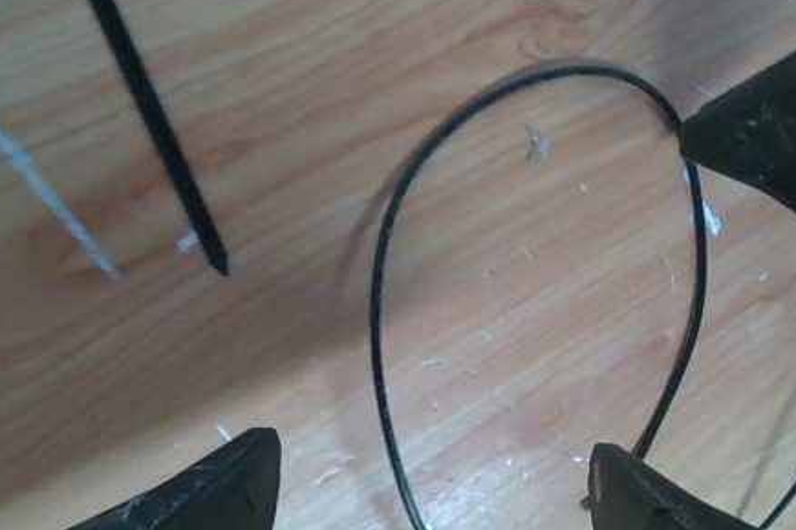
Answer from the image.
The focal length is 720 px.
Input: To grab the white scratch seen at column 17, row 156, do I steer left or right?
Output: For the white scratch seen at column 17, row 156, it's left.
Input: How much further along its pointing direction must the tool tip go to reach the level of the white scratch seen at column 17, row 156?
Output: 3.7 cm along the approach axis.
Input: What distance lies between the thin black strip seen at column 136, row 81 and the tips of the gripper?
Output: 9.8 cm, roughly.
